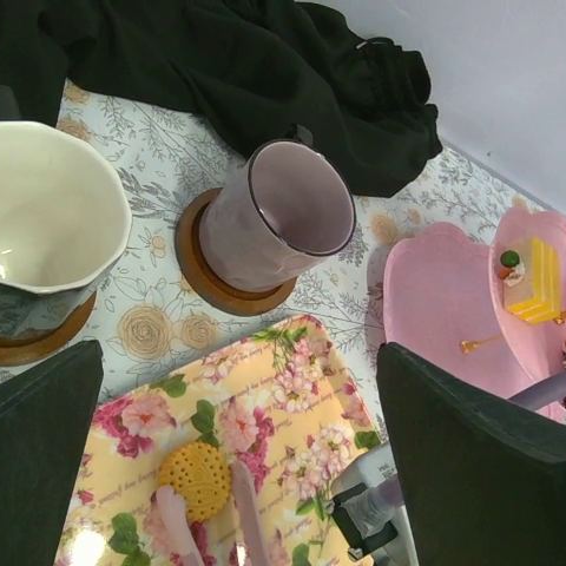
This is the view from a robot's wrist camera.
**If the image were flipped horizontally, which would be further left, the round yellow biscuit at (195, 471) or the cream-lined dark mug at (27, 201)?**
the round yellow biscuit

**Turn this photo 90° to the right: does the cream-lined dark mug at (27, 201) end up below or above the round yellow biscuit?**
above

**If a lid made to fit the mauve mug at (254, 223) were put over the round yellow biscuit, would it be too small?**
no

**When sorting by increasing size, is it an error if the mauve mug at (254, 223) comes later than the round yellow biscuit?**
no

